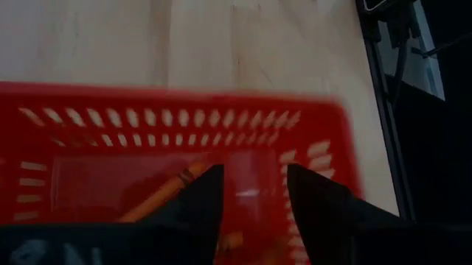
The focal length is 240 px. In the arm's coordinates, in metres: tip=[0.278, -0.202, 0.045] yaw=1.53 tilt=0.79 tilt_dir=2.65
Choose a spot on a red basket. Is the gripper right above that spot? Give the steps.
Red basket: at (91, 137)
Going straight down, the gripper lands at: (224, 187)
Error right in the picture ≈ -0.075 m
Error up in the picture ≈ 0.018 m
Picture right, in the arm's axes = (cos(yaw), sin(yaw)) = (cos(1.53), sin(1.53)) = (0.041, 0.999)
Picture up, in the arm's axes = (-sin(yaw), cos(yaw)) = (-0.999, 0.041)
Move = error right × picture right + error up × picture up = -0.075 × (0.041, 0.999) + 0.018 × (-0.999, 0.041) = (-0.021, -0.074) m
Goal = tip + move = (0.278, -0.202) + (-0.021, -0.074) = (0.257, -0.276) m
Length of the move = √((-0.021)² + (-0.074)²) = 0.077 m
Lined up (within 0.02 m)? 0.077 ≥ 0.02, so no
